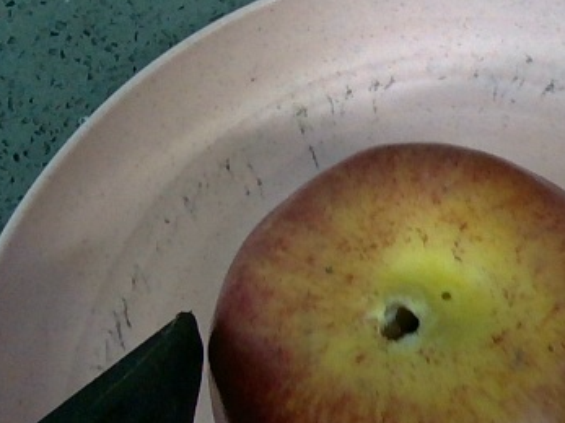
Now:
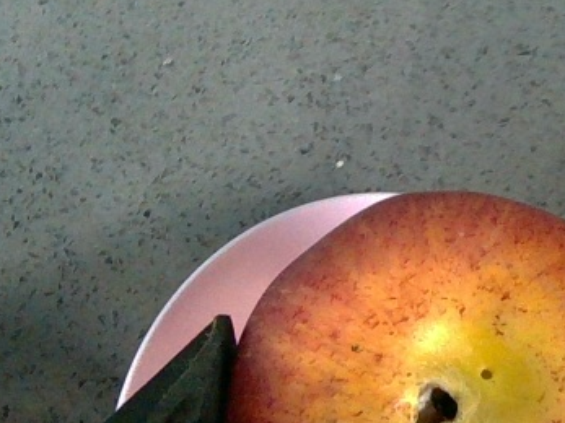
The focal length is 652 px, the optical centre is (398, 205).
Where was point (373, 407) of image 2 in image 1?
moved
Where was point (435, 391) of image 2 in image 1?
moved
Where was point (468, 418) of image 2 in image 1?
moved
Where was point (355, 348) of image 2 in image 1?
moved
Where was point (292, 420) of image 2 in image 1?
moved
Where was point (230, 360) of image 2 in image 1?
on the gripper
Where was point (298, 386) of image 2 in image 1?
moved
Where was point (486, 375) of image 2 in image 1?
moved
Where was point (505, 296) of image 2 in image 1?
moved
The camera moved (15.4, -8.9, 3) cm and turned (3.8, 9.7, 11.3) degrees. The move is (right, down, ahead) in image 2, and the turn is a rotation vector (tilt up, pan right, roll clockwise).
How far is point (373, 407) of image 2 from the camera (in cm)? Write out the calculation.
Same point in image 1: it moved, so can't triangulate
Depth by eye ≈ 7.9 cm
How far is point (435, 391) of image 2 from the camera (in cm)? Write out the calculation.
Same point in image 1: it moved, so can't triangulate
Depth by eye ≈ 8.0 cm
